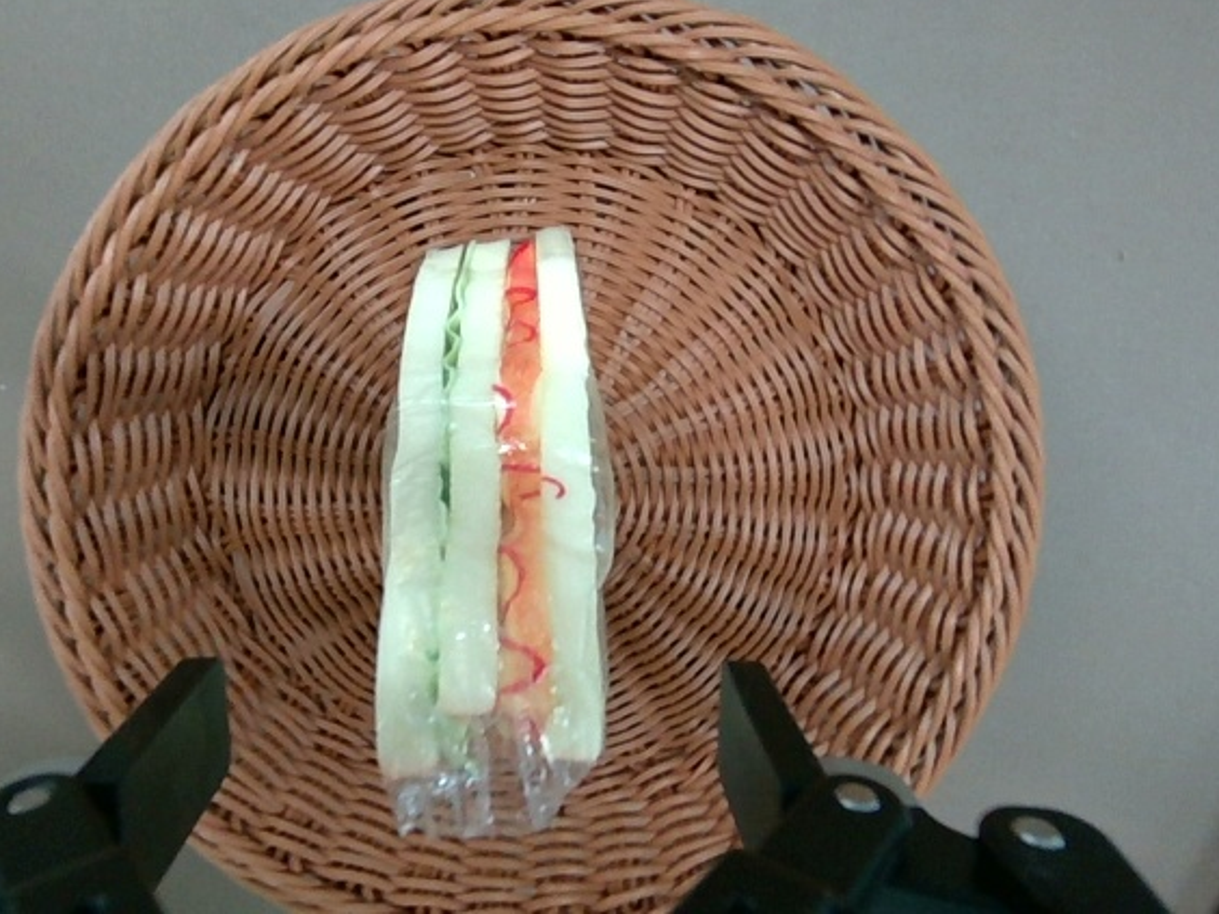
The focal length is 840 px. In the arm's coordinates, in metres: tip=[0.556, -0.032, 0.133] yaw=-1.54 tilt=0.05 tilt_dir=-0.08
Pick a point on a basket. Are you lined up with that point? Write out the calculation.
Basket: at (818, 420)
Going straight down, the gripper lands at: (483, 653)
Gap right in the picture ≈ 0.106 m
Gap up in the picture ≈ 0.034 m
Picture right, in the arm's axes = (cos(yaw), sin(yaw)) = (cos(-1.54), sin(-1.54)) = (0.031, -1.000)
Picture up, in the arm's axes = (-sin(yaw), cos(yaw)) = (1.000, 0.031)
Move = gap right × picture right + gap up × picture up = 0.106 × (0.031, -1.000) + 0.034 × (1.000, 0.031) = (0.037, -0.105) m
New position = tip + move = (0.556, -0.032) + (0.037, -0.105) = (0.593, -0.137) m
Length of the move = √(0.037² + (-0.105)²) = 0.111 m
Lined up (within 0.02 m)? 0.111 ≥ 0.02, so no
